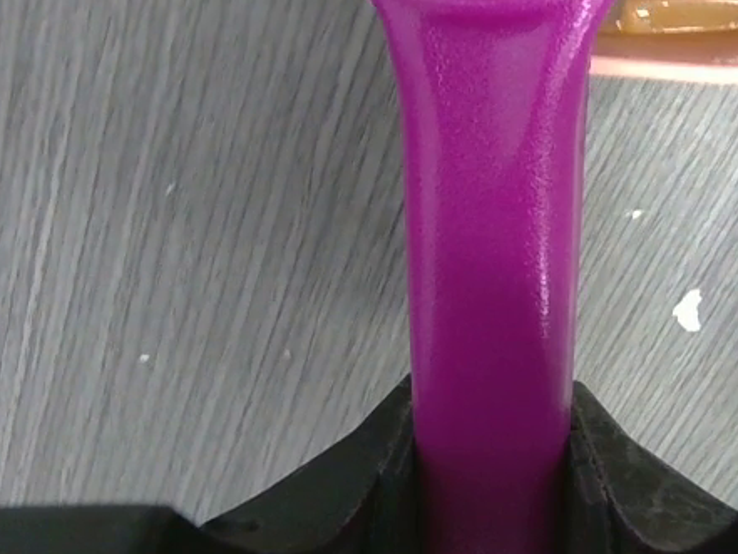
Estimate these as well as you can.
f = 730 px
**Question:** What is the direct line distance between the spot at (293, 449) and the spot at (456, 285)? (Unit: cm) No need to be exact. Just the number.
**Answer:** 11

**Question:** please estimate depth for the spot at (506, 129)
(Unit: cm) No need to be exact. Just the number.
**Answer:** 9

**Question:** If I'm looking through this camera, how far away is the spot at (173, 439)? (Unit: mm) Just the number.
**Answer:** 196

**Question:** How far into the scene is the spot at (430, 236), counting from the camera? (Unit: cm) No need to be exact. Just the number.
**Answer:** 9

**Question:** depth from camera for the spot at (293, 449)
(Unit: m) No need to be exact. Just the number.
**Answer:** 0.19

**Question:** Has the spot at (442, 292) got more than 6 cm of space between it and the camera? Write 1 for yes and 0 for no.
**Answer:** 1

